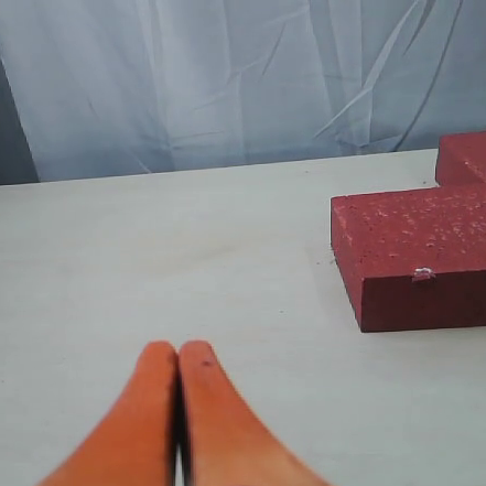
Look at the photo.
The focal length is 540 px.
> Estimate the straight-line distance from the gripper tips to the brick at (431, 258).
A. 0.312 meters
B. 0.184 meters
A. 0.312 meters
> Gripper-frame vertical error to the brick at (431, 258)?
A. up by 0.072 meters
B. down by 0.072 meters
B. down by 0.072 meters
